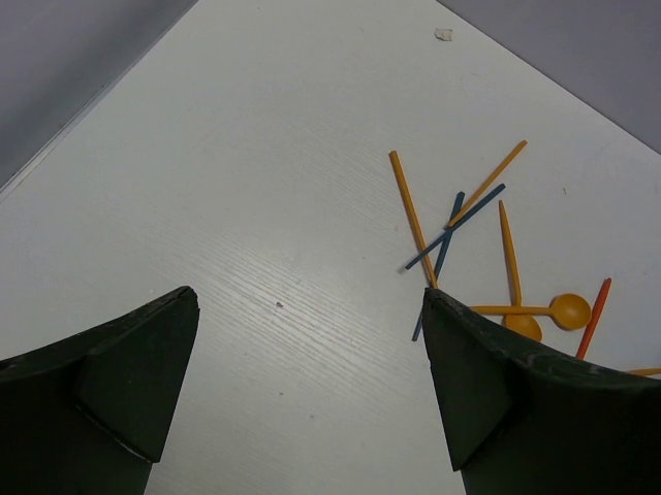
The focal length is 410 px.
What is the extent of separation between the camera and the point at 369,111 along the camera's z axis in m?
0.478

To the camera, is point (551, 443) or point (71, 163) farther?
point (71, 163)

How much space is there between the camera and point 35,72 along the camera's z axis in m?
0.359

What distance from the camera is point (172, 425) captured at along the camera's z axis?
1.081ft

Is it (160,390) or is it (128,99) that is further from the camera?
(128,99)

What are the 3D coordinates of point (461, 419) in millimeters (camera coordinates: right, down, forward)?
(36, 44, 106)

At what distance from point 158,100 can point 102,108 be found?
0.053 metres

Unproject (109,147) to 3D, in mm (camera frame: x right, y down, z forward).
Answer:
(-202, -99, 383)

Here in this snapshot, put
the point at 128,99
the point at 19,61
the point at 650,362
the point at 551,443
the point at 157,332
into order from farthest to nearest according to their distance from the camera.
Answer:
the point at 650,362
the point at 128,99
the point at 19,61
the point at 157,332
the point at 551,443

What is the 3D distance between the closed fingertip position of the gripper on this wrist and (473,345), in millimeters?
67

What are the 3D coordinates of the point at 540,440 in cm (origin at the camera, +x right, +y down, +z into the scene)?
(3.7, 3.2, 6.7)

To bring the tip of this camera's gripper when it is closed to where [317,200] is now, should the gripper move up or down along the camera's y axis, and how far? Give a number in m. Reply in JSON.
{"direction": "up", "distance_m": 0.070}

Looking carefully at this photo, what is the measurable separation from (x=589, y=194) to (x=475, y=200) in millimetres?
186

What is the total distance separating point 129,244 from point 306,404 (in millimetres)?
214

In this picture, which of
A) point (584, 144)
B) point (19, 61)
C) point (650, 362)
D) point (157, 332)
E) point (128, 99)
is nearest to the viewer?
point (157, 332)

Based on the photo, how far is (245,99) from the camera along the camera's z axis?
1.439 ft

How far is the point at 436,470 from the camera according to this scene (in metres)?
0.376

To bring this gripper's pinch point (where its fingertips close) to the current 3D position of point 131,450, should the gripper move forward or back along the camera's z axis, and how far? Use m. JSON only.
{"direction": "back", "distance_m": 0.050}

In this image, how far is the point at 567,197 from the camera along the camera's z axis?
0.526 meters

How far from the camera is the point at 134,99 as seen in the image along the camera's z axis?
404 millimetres

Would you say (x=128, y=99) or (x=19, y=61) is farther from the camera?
(x=128, y=99)

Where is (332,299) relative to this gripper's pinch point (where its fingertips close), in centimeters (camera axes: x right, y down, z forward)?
(1.4, 3.0, 24.8)

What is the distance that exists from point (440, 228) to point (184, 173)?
0.916 feet

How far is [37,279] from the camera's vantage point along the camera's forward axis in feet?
1.095

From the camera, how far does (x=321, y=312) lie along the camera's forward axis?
1.283 feet

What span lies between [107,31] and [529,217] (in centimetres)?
51.5

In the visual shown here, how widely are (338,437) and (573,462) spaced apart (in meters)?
0.329
